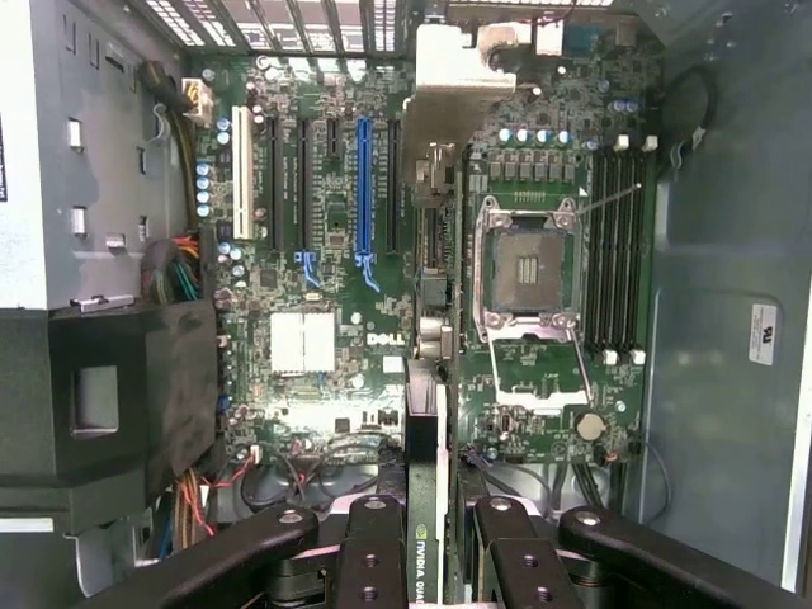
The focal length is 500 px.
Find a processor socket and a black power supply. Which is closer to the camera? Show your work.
Processor socket: pixel (532, 272), depth ≈ 35.5 cm
Black power supply: pixel (108, 395), depth ≈ 22.5 cm
Comparison: 22.5 < 35.5
Closer: black power supply
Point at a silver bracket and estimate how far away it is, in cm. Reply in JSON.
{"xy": [463, 57], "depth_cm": 10.9}
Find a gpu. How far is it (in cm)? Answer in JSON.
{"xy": [425, 438], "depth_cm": 13.2}
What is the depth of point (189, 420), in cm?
29.0
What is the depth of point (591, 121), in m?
0.347
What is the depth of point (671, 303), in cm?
33.7
